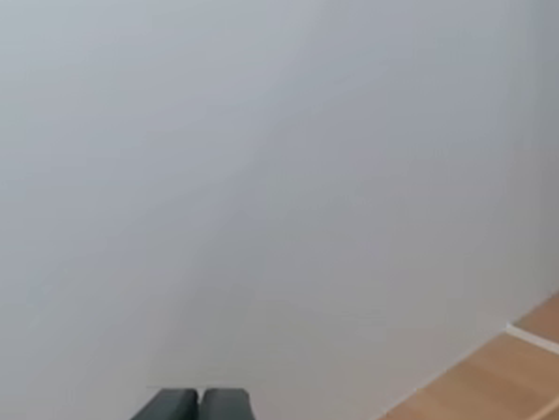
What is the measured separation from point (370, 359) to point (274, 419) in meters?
0.112

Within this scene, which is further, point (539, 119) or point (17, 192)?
point (539, 119)

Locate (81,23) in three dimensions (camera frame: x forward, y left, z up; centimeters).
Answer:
(55.1, 14.8, 14.0)

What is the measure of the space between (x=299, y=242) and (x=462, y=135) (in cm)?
20.1

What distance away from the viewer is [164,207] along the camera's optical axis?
60.1cm

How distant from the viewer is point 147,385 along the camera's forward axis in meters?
0.620

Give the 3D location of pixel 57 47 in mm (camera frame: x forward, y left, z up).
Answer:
(546, 165, 121)

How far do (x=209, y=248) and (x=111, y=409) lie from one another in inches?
6.23

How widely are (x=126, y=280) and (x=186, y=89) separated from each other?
16.3cm

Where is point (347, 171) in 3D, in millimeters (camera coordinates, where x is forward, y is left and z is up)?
(671, -62, 35)

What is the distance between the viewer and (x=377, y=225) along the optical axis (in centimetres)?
69.4

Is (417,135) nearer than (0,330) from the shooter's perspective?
No

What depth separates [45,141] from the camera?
1.812ft

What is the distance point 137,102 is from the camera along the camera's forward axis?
578 mm

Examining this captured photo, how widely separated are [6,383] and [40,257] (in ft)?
0.339

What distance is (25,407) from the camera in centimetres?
57.7

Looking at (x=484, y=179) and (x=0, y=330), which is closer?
(x=0, y=330)

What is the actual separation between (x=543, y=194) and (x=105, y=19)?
0.484 m

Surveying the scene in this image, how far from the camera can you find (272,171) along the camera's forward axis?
25.13 inches

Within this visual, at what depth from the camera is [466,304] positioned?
29.73 inches

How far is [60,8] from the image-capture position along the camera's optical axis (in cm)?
54.3
